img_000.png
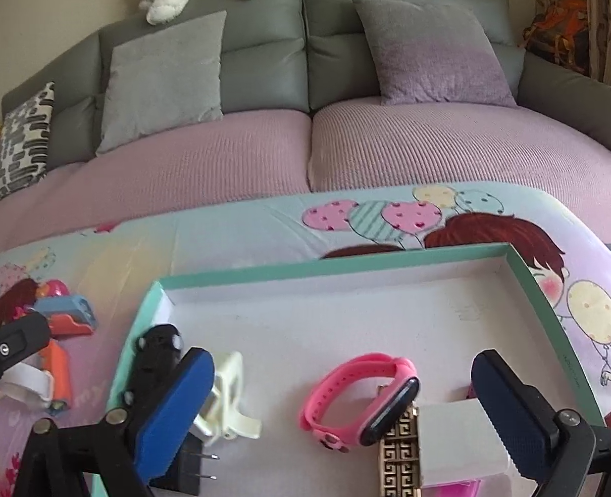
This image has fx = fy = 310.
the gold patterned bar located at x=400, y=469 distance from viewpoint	12.0 cm
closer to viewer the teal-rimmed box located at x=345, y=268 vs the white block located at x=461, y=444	the white block
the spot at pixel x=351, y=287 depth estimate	23.3 cm
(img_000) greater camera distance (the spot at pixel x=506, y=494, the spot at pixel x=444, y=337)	the spot at pixel x=444, y=337
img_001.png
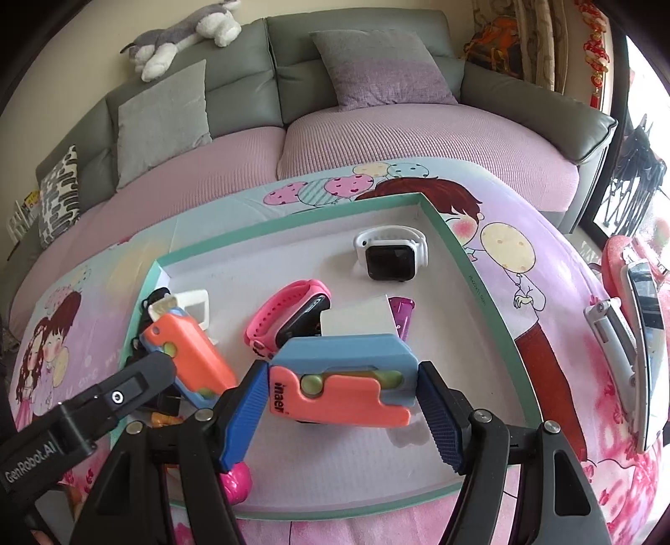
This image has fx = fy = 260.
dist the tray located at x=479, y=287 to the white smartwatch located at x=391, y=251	6.9 cm
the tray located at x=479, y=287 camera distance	16.2 cm
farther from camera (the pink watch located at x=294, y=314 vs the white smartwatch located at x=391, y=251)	the white smartwatch
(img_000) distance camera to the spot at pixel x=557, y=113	62.8 cm
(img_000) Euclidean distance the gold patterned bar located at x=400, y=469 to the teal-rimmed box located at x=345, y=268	14.5 cm
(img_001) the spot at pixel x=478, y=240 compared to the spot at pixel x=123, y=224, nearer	the spot at pixel x=478, y=240
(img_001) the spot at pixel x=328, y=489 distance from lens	12.1 cm
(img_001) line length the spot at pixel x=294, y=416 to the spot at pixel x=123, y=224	59.7 cm
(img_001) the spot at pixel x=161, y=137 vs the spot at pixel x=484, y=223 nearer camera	the spot at pixel x=484, y=223
